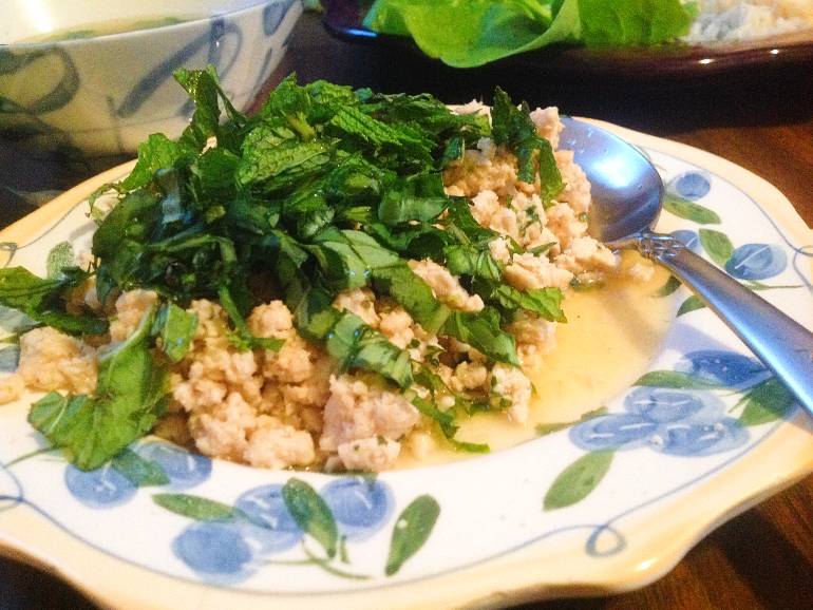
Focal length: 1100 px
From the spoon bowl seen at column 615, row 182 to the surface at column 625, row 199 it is 1cm.
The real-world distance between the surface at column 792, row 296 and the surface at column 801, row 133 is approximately 22cm.
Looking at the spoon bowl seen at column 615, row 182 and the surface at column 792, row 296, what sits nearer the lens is the surface at column 792, row 296.
